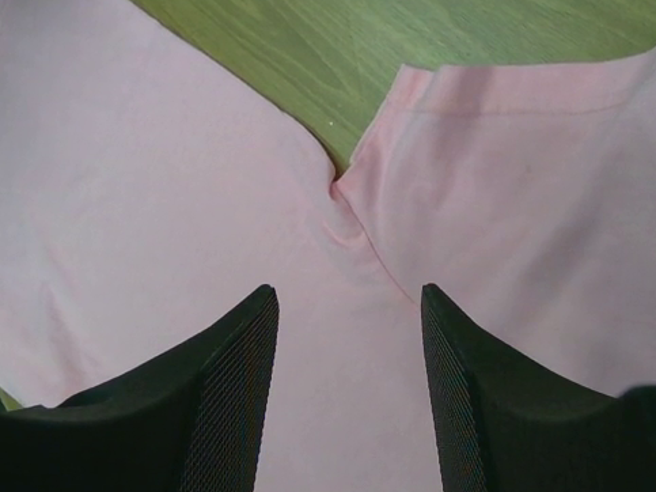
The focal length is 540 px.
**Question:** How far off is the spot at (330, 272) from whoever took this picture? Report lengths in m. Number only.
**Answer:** 0.299

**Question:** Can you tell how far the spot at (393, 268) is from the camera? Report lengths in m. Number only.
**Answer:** 0.279

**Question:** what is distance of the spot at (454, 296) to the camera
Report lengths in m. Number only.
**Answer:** 0.262

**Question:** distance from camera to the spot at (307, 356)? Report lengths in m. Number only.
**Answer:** 0.308

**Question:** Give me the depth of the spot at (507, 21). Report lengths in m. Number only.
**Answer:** 0.247

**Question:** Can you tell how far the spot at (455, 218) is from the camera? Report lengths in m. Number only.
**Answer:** 0.260

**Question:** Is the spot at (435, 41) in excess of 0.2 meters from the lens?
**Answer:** yes

